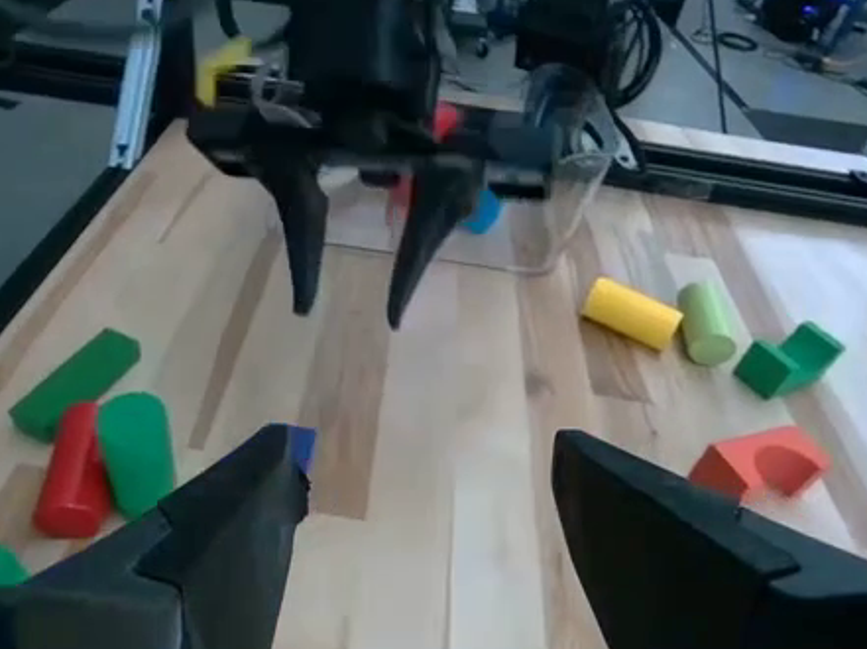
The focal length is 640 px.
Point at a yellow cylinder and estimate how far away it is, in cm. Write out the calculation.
Location: (643, 319)
Endpoints: (588, 293), (672, 332)
Size in pixels = √((672 − 588)² + (332 − 293)²) = 93 px
Physical size ≈ 6.0 cm
Distance from the camera = focal length × physical size / size in pixels = 640 × 6.0 / 93 = 41.3 cm
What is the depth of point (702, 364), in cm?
43.6
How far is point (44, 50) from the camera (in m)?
0.62
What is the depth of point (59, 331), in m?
0.39
